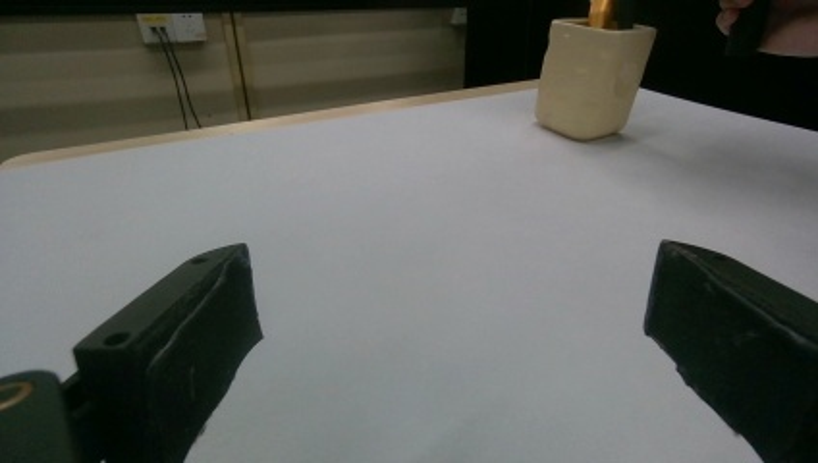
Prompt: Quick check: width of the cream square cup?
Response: 99 mm

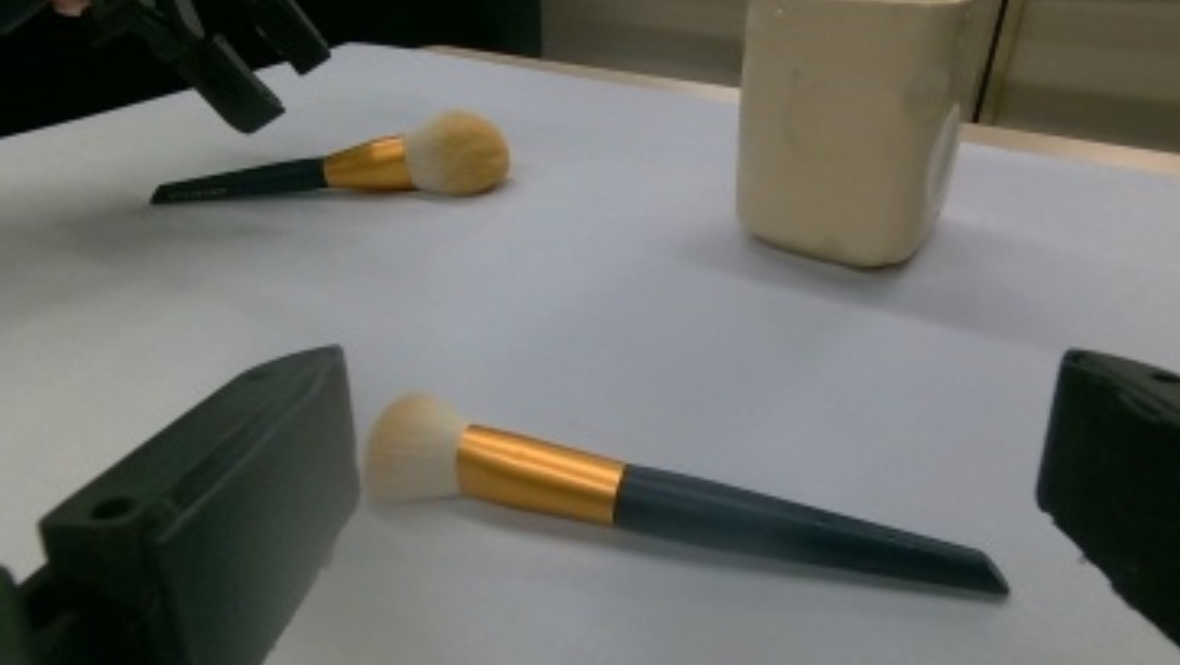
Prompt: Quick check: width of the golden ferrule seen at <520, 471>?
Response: 18 mm

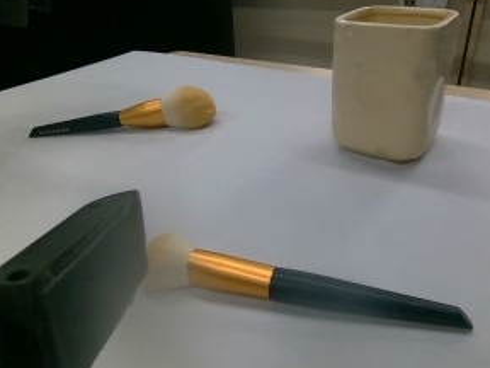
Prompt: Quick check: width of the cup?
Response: 89 mm

